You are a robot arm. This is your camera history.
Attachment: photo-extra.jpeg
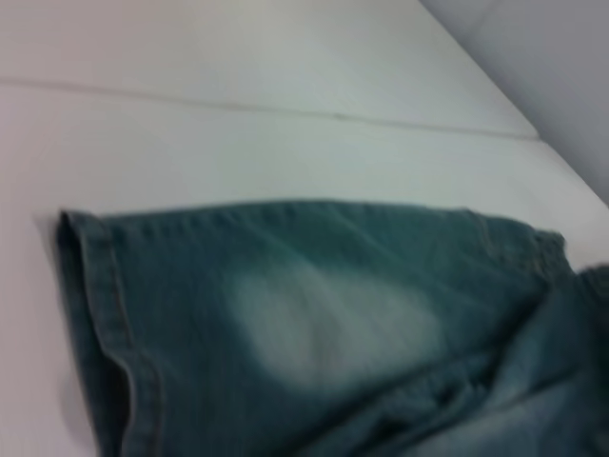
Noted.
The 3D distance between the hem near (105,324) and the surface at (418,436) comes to 18.4 centimetres.
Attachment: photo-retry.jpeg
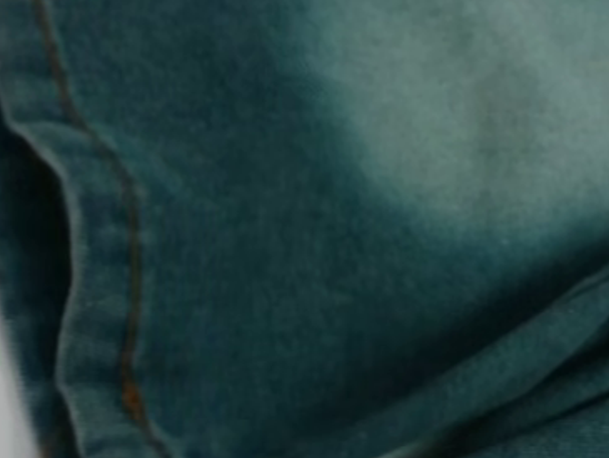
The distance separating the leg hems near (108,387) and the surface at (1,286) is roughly 3.0 centimetres.
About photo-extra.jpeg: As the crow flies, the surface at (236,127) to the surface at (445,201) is 23.8 centimetres.
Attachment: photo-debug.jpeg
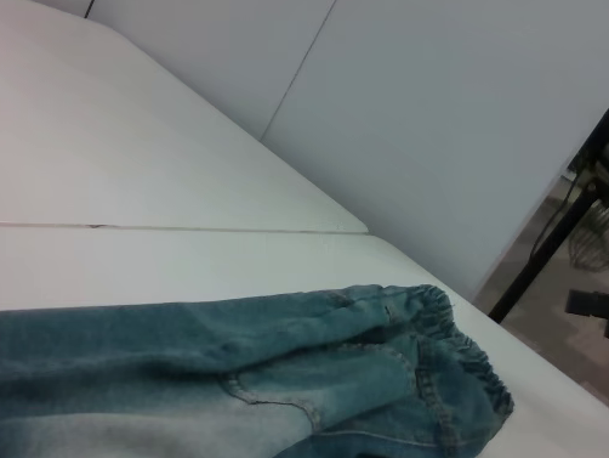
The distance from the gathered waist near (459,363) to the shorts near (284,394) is 17.0 centimetres.
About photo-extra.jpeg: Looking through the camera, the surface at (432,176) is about 61.9 centimetres away.
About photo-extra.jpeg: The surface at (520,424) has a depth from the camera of 38.6 centimetres.
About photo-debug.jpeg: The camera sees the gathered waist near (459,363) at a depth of 52.7 centimetres.
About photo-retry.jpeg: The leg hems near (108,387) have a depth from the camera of 20.6 centimetres.
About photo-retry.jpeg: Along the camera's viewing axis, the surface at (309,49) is 27.2 centimetres out.
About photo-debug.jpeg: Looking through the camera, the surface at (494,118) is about 91.4 centimetres away.
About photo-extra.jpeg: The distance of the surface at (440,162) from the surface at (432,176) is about 4.4 centimetres.
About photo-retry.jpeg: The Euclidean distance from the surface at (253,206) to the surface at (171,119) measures 2.8 centimetres.
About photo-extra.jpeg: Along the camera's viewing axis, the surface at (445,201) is 59.6 centimetres out.
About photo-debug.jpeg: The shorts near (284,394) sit 40.7 centimetres from the camera.
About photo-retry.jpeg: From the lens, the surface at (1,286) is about 20.9 centimetres away.
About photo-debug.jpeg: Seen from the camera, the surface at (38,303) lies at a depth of 43.2 centimetres.
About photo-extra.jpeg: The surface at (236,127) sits 48.5 centimetres from the camera.
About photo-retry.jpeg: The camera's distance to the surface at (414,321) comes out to 25.1 centimetres.
